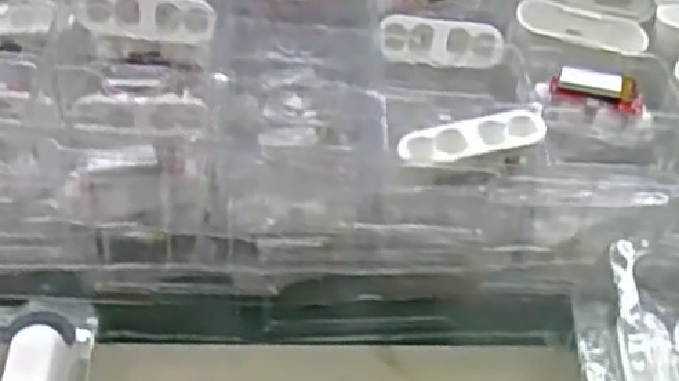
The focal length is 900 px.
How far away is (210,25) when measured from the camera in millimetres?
427

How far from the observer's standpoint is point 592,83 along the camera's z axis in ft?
1.372

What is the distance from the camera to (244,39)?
0.436 metres

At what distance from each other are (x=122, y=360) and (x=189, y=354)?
30mm

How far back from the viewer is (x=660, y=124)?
0.424m

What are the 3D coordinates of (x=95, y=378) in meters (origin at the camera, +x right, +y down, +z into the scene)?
(-0.103, 0.080, 0.382)

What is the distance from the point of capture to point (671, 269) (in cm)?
36.5

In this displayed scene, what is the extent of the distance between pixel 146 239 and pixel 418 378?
14.0 centimetres

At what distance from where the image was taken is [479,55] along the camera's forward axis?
0.448 m

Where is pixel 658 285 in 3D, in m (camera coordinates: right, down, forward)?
(0.132, 0.039, 0.368)

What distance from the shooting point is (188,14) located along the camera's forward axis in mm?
425

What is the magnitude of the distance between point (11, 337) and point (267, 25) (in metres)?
0.188

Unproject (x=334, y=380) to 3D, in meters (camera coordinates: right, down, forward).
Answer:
(-0.002, 0.087, 0.412)

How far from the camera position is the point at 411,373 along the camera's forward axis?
416mm

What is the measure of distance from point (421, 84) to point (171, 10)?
125 mm

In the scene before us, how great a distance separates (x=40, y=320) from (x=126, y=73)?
0.422 feet

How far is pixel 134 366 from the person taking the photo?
393 mm

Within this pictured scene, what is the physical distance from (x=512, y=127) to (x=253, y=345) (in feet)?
0.501
